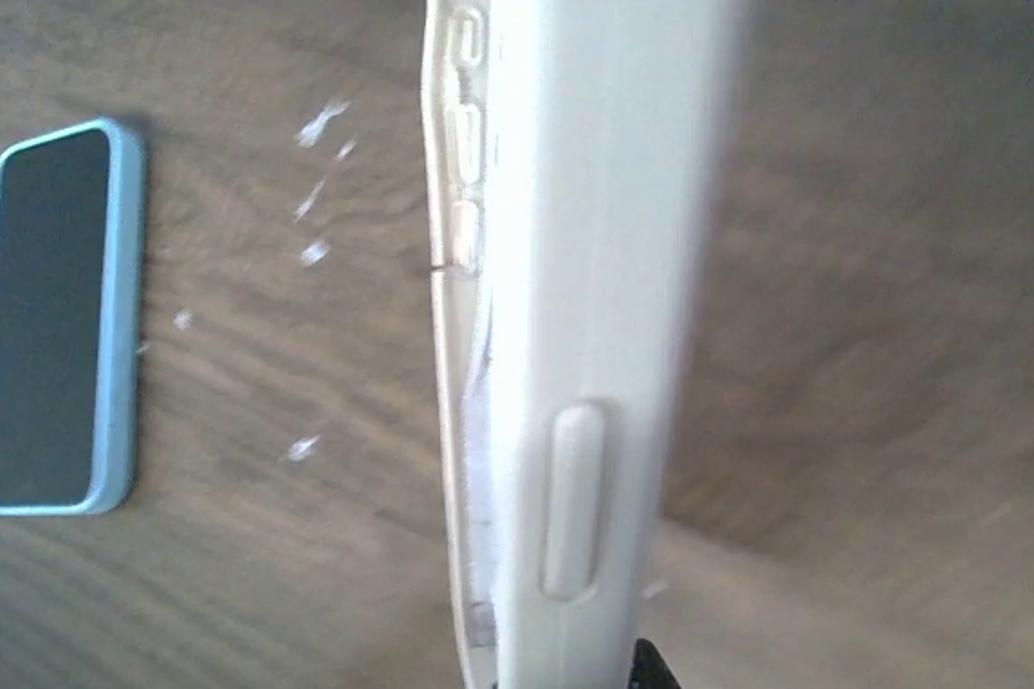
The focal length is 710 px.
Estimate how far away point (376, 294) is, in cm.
22.8
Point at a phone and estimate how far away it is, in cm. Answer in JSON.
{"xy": [69, 181], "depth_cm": 27.3}
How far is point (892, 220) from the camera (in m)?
0.171
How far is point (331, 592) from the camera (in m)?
0.225
